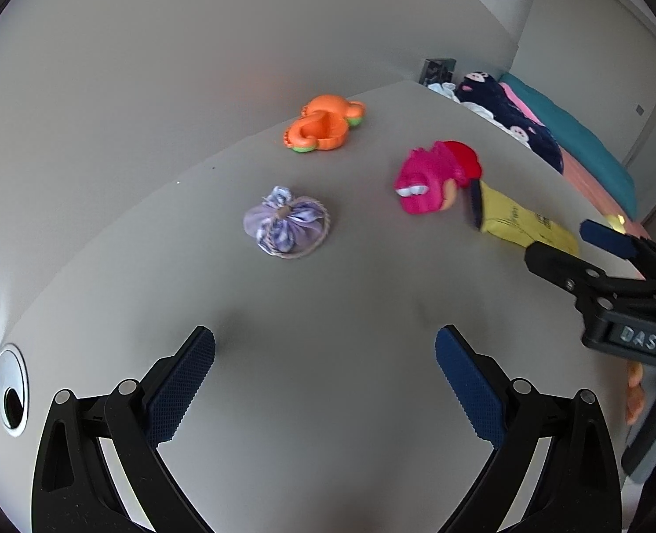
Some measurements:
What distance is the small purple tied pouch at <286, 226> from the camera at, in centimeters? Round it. 14 centimeters.
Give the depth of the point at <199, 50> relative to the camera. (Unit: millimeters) 112 millimeters.
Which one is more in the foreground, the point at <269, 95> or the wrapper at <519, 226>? The wrapper at <519, 226>.
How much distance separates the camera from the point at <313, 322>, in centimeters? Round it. 13 centimeters.
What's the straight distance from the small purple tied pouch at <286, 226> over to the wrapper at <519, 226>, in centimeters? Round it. 16 centimeters.
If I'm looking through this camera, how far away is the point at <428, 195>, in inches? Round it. 6 inches.
